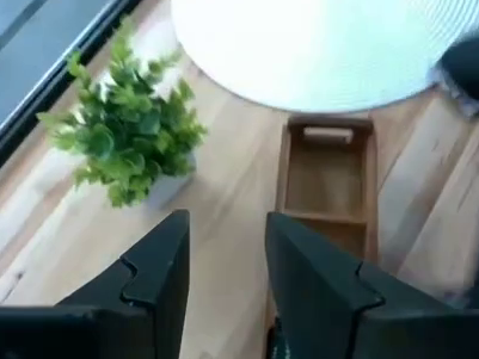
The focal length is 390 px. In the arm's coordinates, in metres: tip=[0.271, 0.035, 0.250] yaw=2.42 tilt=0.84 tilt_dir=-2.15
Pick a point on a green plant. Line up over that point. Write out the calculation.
Green plant: pixel (136, 130)
Spot straight below the gripper: (260, 321)
Offset right in the image ≈ -0.075 m
Offset up in the image ≈ 0.115 m
Image right, in the arm's axes = (cos(yaw), sin(yaw)) = (cos(2.42), sin(2.42)) = (-0.751, 0.661)
Image up, in the arm's axes = (-sin(yaw), cos(yaw)) = (-0.661, -0.751)
Move = offset right · image right + offset up · image up = -0.075 · (-0.751, 0.661) + 0.115 · (-0.661, -0.751) = (-0.020, -0.136) m
Target = tip + move = (0.271, 0.035) + (-0.020, -0.136) = (0.251, -0.101) m
Length of the move = √((-0.020)² + (-0.136)²) = 0.137 m
Lined up to begin with (within 0.02 m)? 0.137 ≥ 0.02, so no
